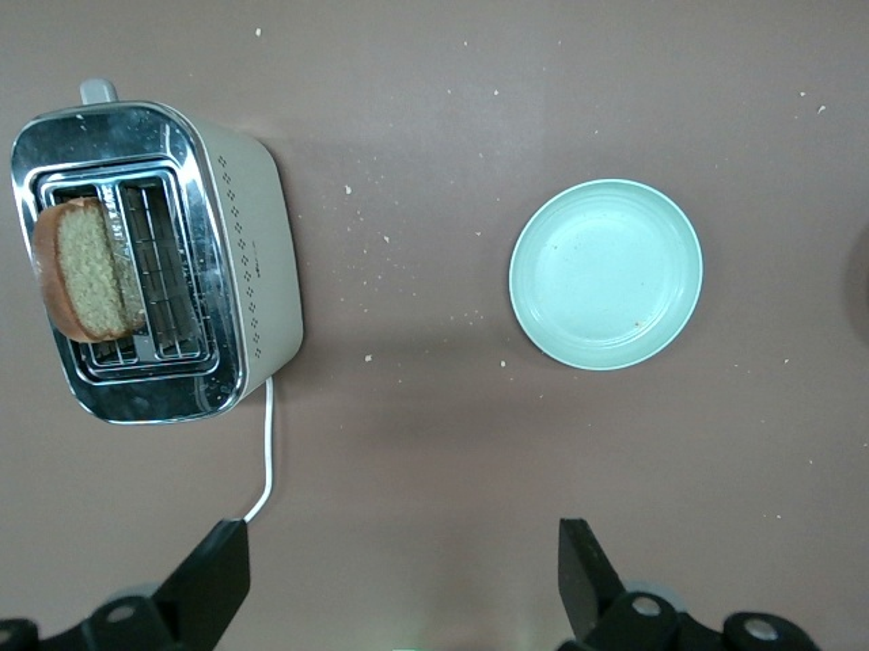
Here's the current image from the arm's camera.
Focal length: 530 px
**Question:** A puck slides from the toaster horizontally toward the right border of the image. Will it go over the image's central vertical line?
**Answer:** Yes.

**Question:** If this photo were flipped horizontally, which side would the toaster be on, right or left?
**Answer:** Right.

